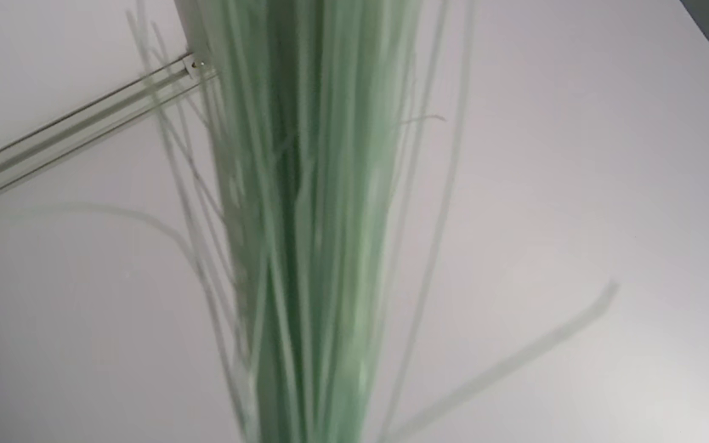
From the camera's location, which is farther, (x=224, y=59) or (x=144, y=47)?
(x=144, y=47)

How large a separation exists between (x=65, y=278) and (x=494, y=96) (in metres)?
0.54

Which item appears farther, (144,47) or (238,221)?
(144,47)

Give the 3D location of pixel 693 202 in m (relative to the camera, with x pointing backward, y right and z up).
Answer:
(-0.727, 0.410, 0.025)

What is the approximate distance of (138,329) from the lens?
2.049ft

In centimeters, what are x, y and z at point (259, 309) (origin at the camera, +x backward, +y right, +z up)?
(-6.8, -1.1, -0.9)

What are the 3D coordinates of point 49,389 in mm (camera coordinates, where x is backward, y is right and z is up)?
(-606, -321, -163)

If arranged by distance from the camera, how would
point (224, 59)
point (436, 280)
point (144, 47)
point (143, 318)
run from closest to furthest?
point (224, 59) → point (144, 47) → point (143, 318) → point (436, 280)

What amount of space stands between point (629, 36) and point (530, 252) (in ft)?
0.99

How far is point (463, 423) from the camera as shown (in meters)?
0.66

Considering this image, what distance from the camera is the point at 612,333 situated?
69.3cm

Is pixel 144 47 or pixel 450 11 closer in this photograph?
pixel 144 47

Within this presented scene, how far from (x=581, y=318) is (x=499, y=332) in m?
0.10

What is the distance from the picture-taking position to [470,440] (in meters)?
0.66

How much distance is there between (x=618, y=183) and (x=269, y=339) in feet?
2.40

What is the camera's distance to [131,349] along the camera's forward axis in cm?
62.1

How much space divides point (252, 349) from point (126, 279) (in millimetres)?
610

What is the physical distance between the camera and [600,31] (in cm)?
74.1

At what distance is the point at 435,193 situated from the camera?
0.69 meters

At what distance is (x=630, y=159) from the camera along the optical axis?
0.72 m

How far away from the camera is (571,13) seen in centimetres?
73.9

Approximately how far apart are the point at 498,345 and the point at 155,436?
383mm

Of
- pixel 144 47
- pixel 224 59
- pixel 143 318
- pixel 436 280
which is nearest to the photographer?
pixel 224 59
